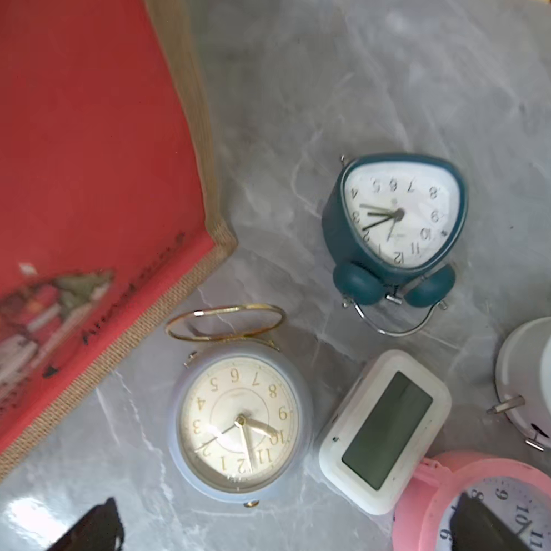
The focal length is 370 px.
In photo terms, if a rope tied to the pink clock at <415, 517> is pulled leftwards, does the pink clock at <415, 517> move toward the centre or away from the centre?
toward the centre

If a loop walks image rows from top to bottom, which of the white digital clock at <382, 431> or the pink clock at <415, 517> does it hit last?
the pink clock

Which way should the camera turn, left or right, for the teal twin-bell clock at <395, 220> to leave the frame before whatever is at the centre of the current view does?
left

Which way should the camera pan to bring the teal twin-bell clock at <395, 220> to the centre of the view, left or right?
right

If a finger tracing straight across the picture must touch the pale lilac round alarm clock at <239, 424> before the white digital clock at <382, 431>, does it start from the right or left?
left

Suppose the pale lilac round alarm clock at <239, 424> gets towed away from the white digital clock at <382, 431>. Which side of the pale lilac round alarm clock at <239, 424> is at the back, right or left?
right

